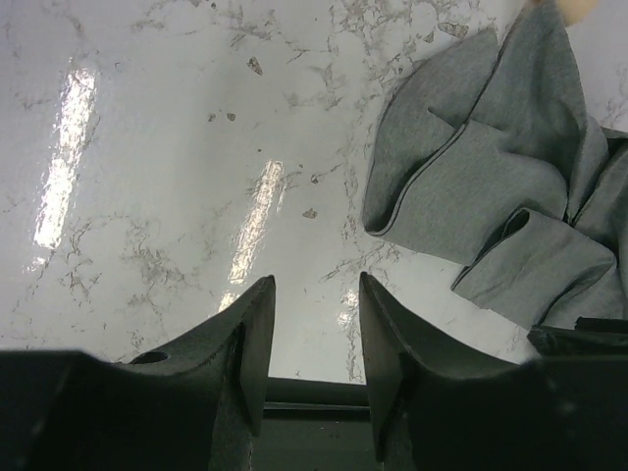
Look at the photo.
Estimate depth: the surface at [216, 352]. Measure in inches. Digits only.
3.0
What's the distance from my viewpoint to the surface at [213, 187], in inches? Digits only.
9.8
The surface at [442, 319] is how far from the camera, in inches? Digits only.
14.5
